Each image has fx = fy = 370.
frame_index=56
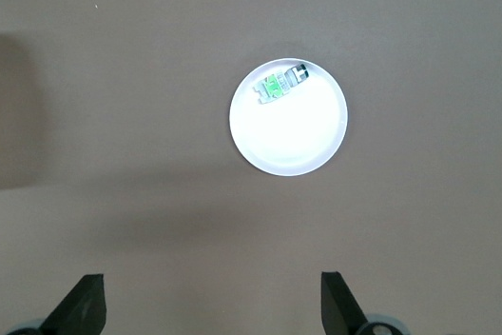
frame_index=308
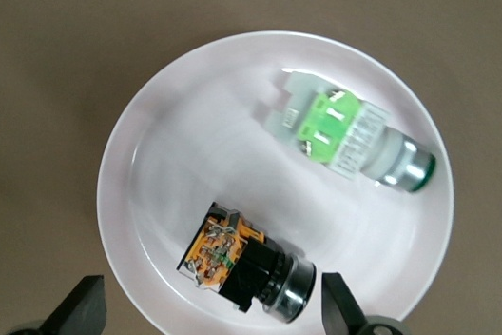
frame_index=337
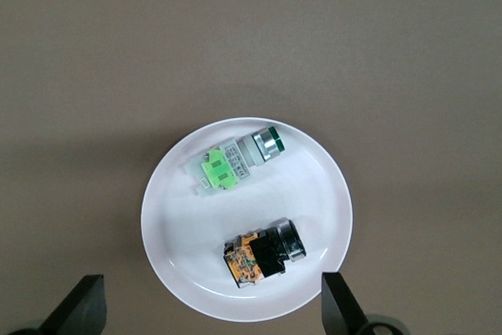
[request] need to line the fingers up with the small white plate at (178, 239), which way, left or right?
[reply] Left.
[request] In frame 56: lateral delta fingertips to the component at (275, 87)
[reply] Right: 7.3 cm.
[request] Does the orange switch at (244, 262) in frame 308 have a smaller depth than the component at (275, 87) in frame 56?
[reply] Yes.
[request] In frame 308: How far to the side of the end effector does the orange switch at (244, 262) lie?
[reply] Right: 1.4 cm.
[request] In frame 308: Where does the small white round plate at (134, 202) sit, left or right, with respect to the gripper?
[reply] Left.
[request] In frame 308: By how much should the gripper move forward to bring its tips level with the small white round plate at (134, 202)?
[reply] 4.7 cm.
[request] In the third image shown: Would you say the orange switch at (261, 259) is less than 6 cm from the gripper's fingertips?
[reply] No.
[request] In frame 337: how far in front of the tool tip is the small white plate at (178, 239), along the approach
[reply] 16.9 cm.
